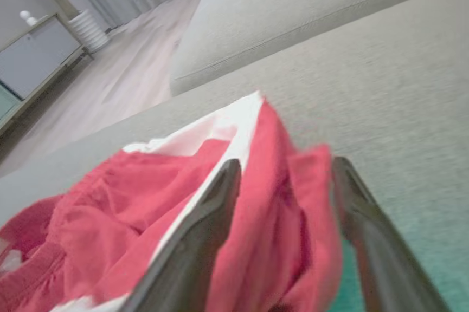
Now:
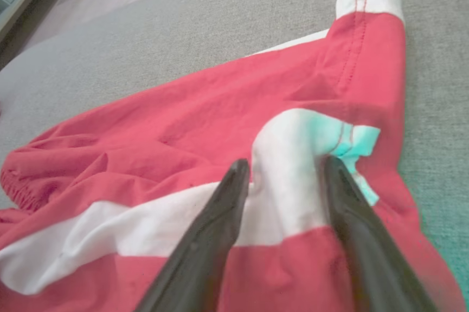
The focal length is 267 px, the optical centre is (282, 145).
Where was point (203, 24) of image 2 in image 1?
hidden
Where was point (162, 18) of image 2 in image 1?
[108, 148]
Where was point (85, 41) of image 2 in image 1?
[40, 174]
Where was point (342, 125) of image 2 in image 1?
hidden
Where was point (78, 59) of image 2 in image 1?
[31, 191]
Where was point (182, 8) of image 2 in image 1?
[125, 138]
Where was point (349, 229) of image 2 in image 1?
on the gripper
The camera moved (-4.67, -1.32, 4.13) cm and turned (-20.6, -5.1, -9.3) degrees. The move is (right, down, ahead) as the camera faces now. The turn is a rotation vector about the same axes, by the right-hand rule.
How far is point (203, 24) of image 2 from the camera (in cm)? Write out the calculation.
In image 1: hidden, so can't triangulate
Estimated depth ≈ 22.2 cm
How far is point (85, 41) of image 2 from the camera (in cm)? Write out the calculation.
In image 1: (40, 174)
Lens distortion: too large to triangulate
Estimated depth ≈ 31.1 cm
